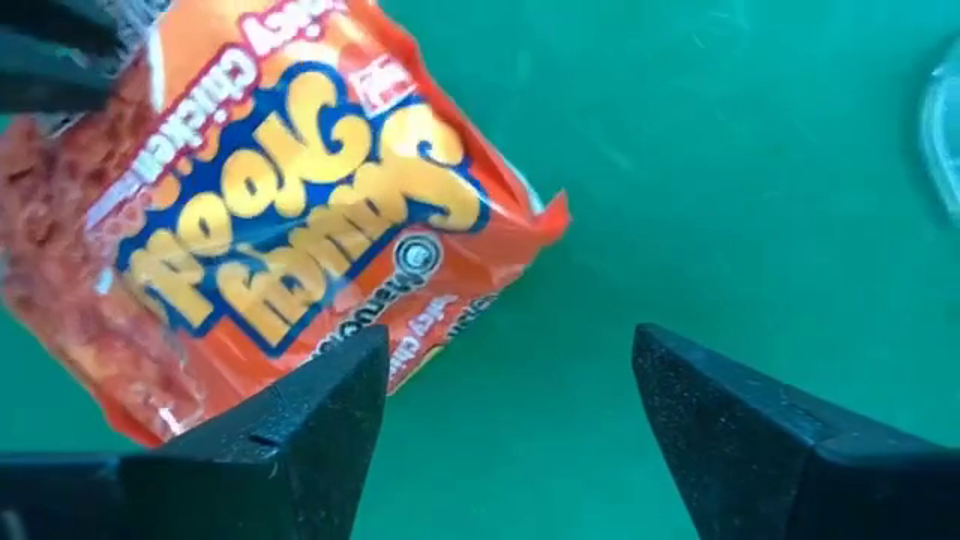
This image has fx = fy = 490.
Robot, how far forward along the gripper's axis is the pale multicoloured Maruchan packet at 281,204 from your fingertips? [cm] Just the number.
1.1
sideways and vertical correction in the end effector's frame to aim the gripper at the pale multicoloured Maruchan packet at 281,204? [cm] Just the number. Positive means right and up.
-5.4, 3.1
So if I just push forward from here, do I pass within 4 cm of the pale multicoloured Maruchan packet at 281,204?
No.
